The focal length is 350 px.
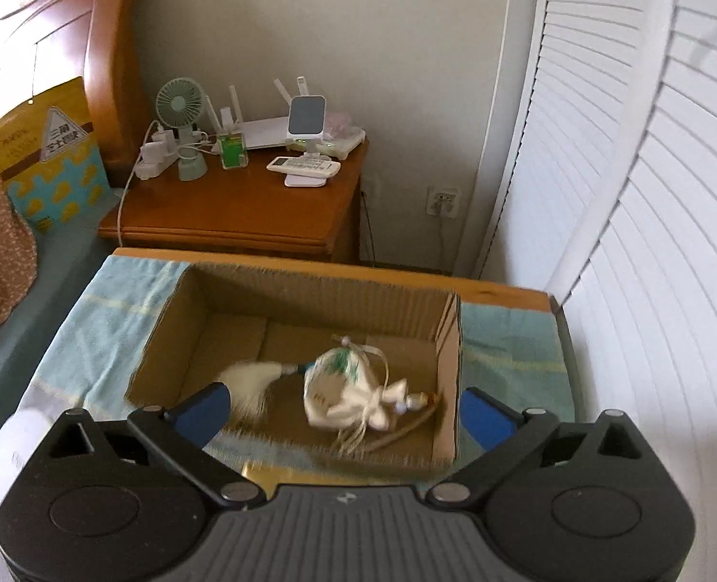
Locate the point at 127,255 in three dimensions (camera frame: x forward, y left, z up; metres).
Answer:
(0.408, 0.308, 0.050)

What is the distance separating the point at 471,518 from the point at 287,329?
0.29 metres

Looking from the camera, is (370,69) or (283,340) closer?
(283,340)

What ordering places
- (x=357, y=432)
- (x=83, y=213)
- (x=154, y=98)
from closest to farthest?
(x=357, y=432)
(x=83, y=213)
(x=154, y=98)

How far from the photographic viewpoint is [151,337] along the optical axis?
23.6 cm

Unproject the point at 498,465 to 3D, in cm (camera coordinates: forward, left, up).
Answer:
(6.3, -2.9, -3.5)

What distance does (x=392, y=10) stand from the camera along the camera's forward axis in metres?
0.58

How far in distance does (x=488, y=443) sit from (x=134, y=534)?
0.10 meters

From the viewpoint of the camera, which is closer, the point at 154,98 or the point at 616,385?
the point at 616,385

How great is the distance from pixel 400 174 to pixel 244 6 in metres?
0.57

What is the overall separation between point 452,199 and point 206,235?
2.038 ft

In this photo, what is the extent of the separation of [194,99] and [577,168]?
658 mm

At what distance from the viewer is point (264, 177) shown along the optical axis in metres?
0.64

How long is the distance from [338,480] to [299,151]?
0.67 metres

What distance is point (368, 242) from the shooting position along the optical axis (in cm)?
103.1

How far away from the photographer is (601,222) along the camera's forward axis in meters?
0.29

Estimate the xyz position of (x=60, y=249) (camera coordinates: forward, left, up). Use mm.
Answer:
(549, 613, 94)

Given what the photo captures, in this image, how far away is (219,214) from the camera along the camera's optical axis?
56.2 cm

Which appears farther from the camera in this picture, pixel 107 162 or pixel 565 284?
pixel 107 162

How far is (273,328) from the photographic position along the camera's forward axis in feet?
1.06

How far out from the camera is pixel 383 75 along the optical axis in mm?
688

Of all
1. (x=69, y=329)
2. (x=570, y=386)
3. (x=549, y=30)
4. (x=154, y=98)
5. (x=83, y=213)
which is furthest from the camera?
(x=154, y=98)

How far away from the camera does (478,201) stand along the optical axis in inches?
33.92
